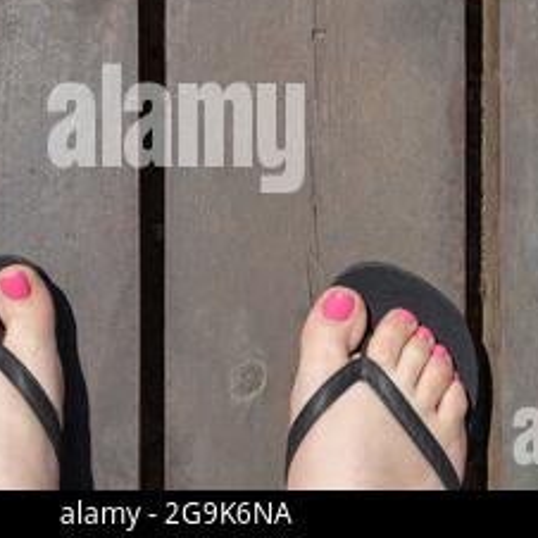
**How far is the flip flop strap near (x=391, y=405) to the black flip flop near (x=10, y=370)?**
My estimate is 201 mm.

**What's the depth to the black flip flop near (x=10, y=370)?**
The black flip flop near (x=10, y=370) sits about 843 mm away.

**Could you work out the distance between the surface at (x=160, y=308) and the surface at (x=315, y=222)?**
Around 94 mm, point to point.

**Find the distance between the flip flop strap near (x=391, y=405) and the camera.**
856 mm.

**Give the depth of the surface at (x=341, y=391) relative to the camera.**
Approximately 841 mm.

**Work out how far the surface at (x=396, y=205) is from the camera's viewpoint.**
The camera is 826 mm from the surface at (x=396, y=205).

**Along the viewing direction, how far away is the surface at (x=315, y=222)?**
Its depth is about 825 mm.

